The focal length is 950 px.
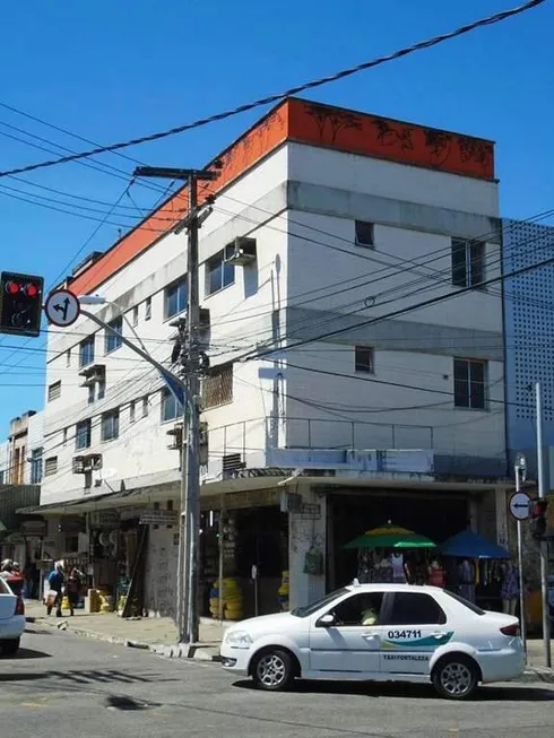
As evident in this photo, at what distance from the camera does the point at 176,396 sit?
20.7m

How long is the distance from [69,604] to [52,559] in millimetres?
10190

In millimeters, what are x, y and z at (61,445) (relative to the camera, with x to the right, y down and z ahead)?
(-9160, 3270, 40312)

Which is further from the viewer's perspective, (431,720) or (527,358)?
(527,358)

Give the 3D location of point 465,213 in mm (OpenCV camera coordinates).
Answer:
(5322, -4411, 26797)

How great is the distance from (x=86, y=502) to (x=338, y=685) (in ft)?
67.7

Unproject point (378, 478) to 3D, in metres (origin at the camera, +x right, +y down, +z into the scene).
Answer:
(2.41, 2.61, 22.58)

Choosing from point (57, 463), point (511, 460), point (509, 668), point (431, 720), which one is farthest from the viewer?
point (57, 463)

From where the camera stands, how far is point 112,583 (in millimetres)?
34656

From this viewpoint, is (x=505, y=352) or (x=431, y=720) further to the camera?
(x=505, y=352)

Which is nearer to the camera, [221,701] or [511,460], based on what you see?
[221,701]

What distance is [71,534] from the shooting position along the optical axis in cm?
3956

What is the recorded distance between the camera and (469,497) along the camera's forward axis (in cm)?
2572

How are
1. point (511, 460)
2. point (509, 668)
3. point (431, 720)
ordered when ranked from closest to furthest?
point (431, 720) → point (509, 668) → point (511, 460)

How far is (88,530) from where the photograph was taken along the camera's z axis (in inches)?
1411

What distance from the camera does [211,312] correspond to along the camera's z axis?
27609mm

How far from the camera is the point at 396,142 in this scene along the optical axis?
86.2 ft

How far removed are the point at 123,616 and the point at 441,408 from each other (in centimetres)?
1158

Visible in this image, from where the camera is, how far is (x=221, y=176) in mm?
28031

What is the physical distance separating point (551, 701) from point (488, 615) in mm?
1374

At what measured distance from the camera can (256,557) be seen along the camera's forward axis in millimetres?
25391

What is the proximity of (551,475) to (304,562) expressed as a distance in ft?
21.2

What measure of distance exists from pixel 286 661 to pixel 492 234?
1713cm
